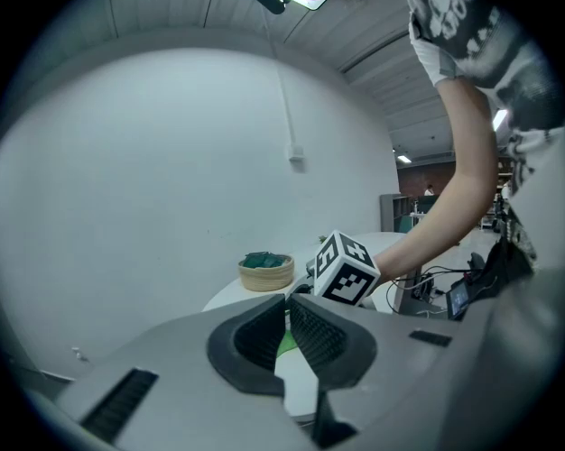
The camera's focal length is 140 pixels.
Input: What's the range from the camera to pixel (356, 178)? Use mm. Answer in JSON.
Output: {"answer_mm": 1077}
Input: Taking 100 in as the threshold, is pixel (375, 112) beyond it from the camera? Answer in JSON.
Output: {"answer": false}
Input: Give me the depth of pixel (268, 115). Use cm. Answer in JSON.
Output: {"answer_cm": 67.0}
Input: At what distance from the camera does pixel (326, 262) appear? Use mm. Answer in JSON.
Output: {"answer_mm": 170}
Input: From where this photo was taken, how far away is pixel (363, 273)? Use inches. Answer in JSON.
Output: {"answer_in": 5.6}
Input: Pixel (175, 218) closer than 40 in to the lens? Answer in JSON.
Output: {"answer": true}
